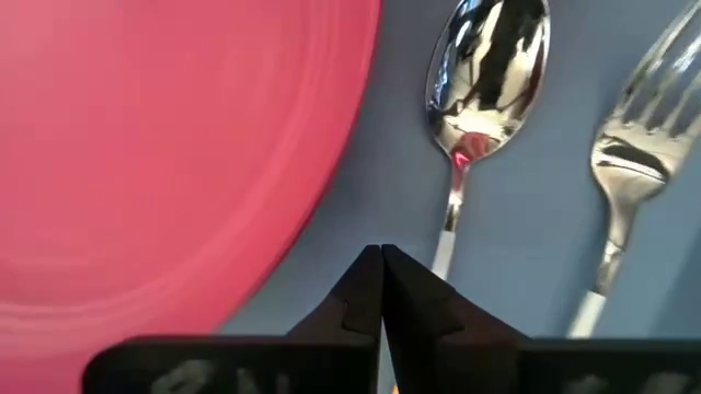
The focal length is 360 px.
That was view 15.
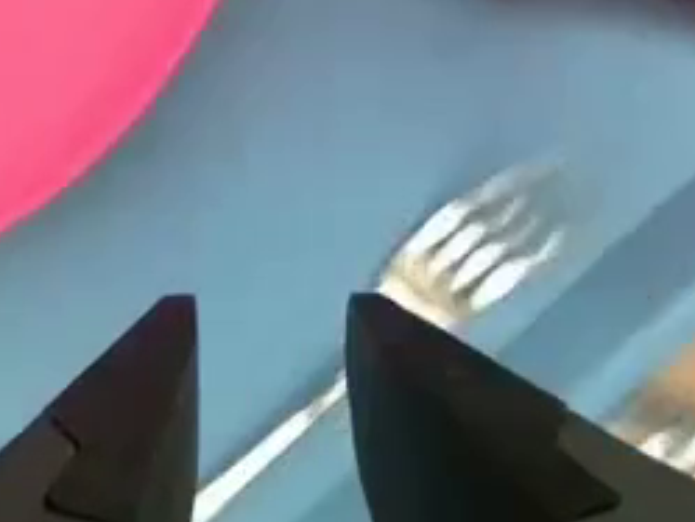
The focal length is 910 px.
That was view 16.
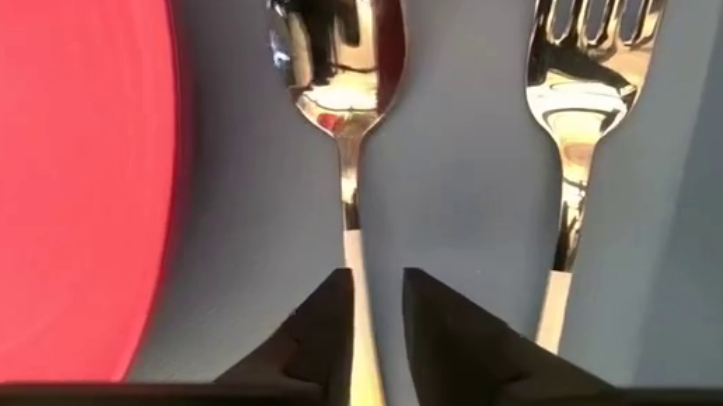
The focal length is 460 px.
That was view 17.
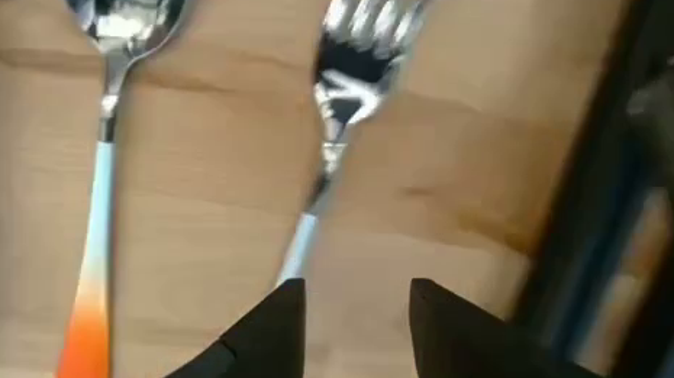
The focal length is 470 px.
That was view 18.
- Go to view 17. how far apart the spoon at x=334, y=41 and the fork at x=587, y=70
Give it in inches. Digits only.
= 2.4
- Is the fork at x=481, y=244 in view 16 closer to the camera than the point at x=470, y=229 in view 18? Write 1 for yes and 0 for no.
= 0
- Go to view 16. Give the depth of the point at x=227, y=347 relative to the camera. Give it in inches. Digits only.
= 9.3
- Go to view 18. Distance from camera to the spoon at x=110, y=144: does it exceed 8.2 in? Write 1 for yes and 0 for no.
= 0
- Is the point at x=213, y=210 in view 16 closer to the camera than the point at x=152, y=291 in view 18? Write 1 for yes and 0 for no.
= 0
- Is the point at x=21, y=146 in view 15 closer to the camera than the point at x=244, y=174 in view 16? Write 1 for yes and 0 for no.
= 1
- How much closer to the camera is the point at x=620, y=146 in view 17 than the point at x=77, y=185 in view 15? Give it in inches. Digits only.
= 0.9
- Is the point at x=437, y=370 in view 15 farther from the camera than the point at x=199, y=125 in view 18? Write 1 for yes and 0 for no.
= 0
